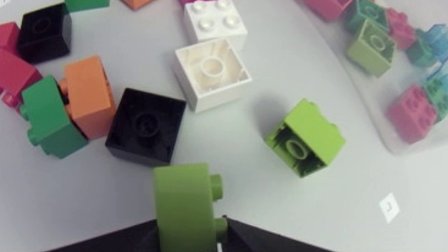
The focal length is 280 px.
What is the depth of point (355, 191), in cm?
15.2
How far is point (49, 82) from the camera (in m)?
0.12
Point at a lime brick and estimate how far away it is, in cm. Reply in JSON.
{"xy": [188, 204], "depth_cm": 8.8}
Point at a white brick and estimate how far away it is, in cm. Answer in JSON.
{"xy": [211, 67], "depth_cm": 14.8}
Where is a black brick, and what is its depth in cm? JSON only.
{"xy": [144, 125], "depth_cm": 13.7}
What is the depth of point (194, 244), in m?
0.09
